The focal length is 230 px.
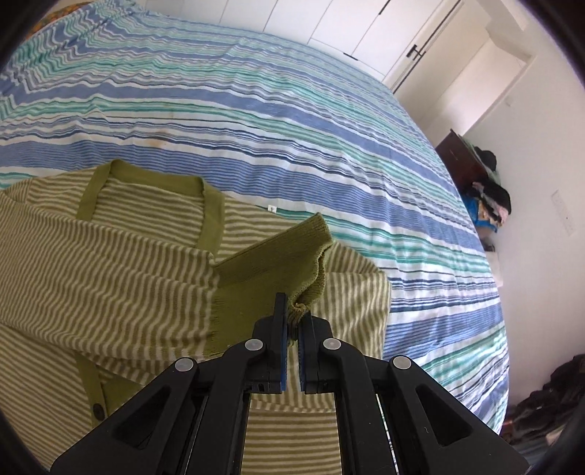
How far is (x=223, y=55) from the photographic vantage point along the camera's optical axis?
1.579 feet

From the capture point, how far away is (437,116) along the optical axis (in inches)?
83.37

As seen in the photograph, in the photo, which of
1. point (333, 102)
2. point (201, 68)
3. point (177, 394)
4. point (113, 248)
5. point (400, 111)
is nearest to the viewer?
point (177, 394)

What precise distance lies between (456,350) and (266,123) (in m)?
0.49

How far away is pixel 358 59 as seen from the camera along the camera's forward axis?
143.3cm

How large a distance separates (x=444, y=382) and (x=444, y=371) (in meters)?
0.02

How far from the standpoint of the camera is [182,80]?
13.42 inches

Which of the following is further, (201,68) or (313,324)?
(201,68)

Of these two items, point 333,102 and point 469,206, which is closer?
point 333,102

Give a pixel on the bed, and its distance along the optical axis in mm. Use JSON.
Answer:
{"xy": [292, 121], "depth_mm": 370}

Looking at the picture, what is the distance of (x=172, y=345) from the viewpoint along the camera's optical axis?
149 mm

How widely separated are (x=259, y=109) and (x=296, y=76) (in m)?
0.29

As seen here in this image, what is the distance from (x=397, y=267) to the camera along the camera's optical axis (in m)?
0.29

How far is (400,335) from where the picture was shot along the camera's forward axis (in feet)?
0.77

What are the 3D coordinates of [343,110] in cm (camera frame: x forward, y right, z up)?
(50.6, 14.0, 34.0)

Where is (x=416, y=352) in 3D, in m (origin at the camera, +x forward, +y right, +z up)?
(0.233, 0.163, -0.143)

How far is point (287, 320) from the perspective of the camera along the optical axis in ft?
0.30

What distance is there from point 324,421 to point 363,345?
0.09m
